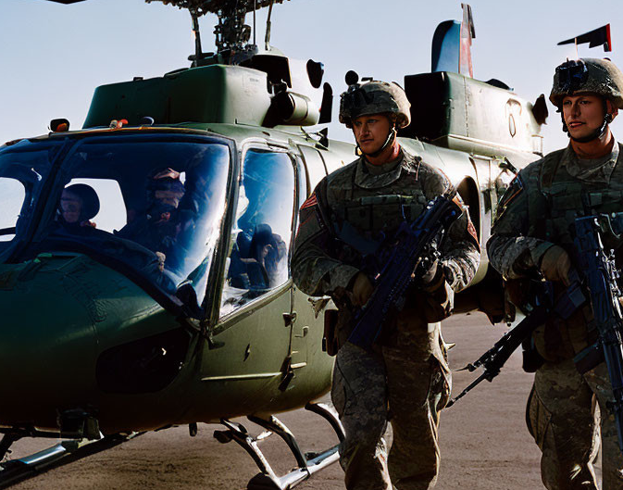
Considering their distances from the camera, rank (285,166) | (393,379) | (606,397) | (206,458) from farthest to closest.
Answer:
(206,458) → (285,166) → (393,379) → (606,397)

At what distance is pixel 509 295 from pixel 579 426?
0.62m

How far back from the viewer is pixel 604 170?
331 centimetres

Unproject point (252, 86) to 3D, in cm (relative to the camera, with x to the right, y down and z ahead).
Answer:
(-37, -99, 516)

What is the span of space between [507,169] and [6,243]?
14.2 ft

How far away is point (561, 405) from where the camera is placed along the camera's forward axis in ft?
10.8

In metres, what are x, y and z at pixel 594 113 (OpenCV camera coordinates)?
(1.14, -0.53, 3.27)

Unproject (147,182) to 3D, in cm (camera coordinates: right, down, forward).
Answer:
(-81, -31, 412)

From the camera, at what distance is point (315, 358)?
4637 mm

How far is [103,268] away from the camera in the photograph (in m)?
3.76

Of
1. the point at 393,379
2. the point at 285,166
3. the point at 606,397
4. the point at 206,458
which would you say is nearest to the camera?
the point at 606,397

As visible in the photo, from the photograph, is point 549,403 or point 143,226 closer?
point 549,403

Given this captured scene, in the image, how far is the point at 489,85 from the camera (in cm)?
722

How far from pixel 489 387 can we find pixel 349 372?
15.6 ft

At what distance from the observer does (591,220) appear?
3076 millimetres

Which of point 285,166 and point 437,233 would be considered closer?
point 437,233

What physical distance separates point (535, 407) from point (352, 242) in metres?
1.08

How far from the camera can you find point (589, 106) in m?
3.27

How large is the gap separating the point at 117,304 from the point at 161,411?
58 centimetres

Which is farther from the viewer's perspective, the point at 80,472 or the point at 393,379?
the point at 80,472

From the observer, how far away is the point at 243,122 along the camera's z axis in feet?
16.4

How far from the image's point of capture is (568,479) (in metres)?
3.27

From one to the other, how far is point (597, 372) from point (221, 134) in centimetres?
231
